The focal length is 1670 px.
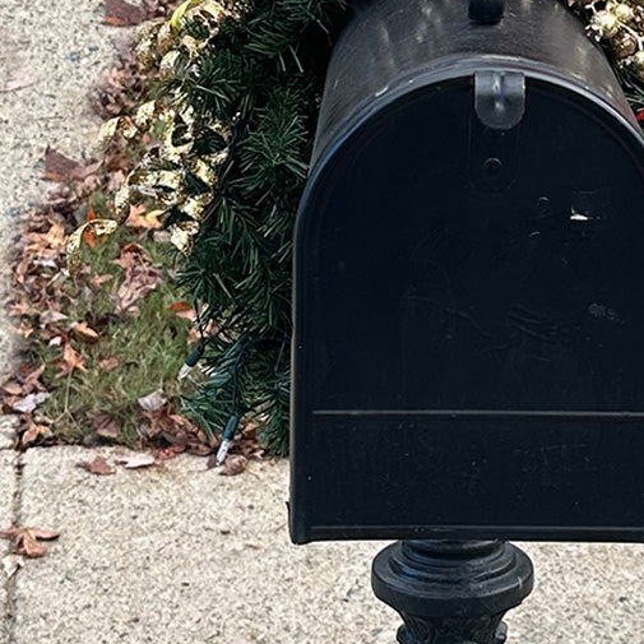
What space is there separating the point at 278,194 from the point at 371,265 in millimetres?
467

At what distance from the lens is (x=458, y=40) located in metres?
1.70

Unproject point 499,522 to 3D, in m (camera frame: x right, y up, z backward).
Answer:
(0.19, -0.22, -1.83)

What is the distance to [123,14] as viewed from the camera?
6.09 metres

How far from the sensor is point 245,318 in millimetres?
2314

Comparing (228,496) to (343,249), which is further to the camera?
(228,496)

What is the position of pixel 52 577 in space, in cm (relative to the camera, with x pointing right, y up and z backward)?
(-61, -58, -394)

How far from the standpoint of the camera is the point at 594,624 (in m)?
3.75

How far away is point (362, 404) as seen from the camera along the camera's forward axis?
177 centimetres

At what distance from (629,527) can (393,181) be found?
48 cm

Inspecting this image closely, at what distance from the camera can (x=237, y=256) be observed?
2.23 meters

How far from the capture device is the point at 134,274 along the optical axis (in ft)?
16.1

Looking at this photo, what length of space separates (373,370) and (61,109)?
4085mm

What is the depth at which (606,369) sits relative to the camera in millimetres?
1749

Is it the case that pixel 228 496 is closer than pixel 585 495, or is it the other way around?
pixel 585 495

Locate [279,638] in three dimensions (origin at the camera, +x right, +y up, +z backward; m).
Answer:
(-0.09, -0.68, -3.73)

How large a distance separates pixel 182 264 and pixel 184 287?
6cm

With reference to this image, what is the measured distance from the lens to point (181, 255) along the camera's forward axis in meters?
2.34

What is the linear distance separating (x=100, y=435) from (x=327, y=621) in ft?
3.11

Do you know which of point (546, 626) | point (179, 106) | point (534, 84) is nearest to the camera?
point (534, 84)

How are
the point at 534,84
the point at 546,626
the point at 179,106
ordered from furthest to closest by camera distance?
the point at 546,626
the point at 179,106
the point at 534,84

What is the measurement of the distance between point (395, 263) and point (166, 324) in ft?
10.1

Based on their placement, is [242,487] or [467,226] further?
[242,487]
